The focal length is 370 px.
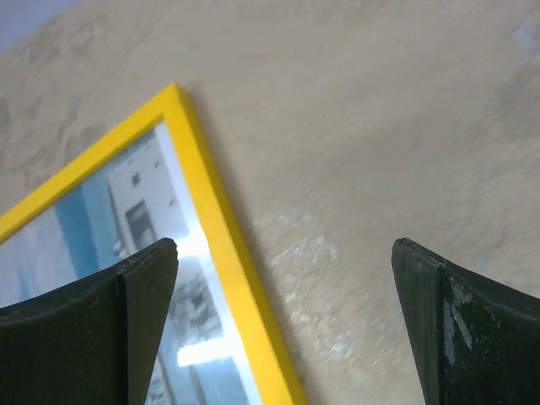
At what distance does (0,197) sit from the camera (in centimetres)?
42.4

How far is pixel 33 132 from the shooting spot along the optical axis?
423mm

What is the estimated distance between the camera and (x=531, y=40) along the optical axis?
0.210 meters

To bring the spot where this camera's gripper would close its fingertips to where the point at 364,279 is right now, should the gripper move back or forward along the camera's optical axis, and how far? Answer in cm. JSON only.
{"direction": "forward", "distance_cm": 7.6}

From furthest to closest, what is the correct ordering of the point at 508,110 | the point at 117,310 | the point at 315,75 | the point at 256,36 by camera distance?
the point at 256,36
the point at 315,75
the point at 508,110
the point at 117,310

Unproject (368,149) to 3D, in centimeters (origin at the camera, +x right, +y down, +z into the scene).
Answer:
(6.6, -3.5, 24.2)

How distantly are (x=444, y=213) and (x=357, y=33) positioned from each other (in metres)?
0.145

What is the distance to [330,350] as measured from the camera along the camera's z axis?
0.226 metres

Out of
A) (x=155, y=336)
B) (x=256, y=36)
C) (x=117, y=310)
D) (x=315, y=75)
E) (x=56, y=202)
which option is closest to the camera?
(x=117, y=310)

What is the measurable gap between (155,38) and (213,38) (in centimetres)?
7.2

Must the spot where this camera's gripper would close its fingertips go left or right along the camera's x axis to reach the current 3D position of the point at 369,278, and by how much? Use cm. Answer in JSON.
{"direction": "right", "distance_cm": 5.6}

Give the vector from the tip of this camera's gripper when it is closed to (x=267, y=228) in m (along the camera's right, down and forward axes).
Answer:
(-0.007, 0.001, 0.114)

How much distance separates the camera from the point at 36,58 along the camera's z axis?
451 millimetres

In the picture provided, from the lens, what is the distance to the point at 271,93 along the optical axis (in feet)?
0.941

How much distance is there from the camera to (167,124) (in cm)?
30.4

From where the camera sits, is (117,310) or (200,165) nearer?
(117,310)

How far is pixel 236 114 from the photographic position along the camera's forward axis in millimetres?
298

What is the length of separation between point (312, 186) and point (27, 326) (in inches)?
8.06

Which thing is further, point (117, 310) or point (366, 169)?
point (366, 169)

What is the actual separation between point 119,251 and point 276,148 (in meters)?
0.162

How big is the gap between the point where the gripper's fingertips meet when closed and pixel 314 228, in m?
0.101

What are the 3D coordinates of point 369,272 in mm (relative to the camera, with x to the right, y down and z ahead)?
(62, 44, 225)

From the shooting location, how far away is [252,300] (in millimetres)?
238

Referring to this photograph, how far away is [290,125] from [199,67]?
0.113 m

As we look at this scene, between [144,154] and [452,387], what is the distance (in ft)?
0.954

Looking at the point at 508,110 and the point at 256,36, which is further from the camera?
the point at 256,36

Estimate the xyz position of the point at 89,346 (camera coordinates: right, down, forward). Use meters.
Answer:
(-0.042, 0.033, 0.086)
